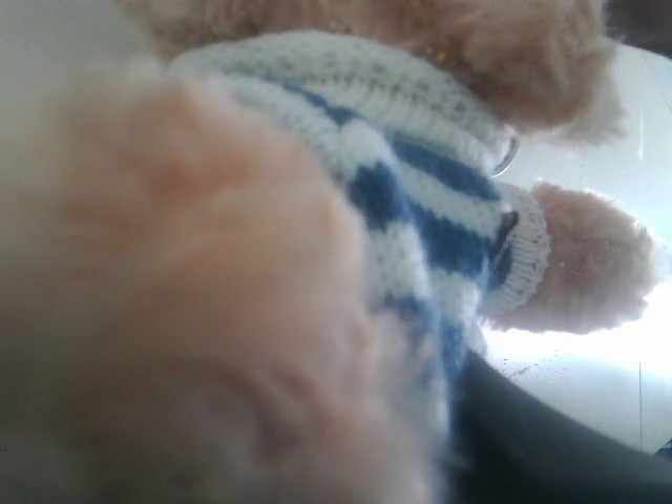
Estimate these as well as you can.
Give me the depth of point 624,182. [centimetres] around 85.5 cm
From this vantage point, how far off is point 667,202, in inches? around 41.7 in
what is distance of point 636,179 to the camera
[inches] around 36.0 in
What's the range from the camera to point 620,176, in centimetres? around 84.4 cm
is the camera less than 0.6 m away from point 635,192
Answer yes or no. no
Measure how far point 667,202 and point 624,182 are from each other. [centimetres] around 28.6 cm
